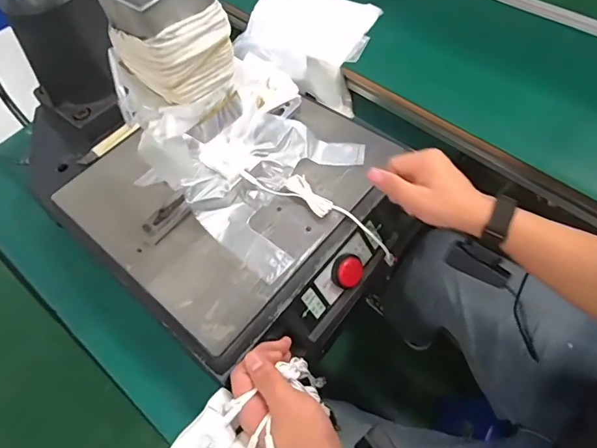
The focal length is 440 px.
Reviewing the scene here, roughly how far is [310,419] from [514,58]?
0.64m

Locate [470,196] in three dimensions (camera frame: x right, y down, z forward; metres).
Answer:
(0.192, -0.031, 0.480)

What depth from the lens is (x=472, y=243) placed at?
19.25 inches

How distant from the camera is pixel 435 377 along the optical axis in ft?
3.83

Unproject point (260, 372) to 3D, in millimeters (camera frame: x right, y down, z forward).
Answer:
(-36, 141, 432)

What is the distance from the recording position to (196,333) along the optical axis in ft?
1.60

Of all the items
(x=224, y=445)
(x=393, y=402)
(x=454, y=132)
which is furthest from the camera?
(x=393, y=402)

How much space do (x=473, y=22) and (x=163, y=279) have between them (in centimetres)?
65.0

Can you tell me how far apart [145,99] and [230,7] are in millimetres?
494

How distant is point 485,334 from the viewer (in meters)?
0.64

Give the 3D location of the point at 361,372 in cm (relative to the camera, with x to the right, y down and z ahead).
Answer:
(16.4, 37.8, 114.8)

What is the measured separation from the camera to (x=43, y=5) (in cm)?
56.8

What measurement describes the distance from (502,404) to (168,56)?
624 millimetres

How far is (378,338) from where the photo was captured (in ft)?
3.95

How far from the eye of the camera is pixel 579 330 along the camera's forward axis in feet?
1.90

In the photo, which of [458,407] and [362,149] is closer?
[362,149]

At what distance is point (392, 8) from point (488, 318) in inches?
21.51

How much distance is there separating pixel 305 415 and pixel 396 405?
785mm

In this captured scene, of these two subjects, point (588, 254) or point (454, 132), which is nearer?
point (588, 254)

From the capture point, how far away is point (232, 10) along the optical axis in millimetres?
840

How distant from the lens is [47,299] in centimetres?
62.0

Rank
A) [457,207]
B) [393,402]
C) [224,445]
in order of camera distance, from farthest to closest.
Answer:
[393,402] > [457,207] > [224,445]

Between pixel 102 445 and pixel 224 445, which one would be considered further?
pixel 102 445
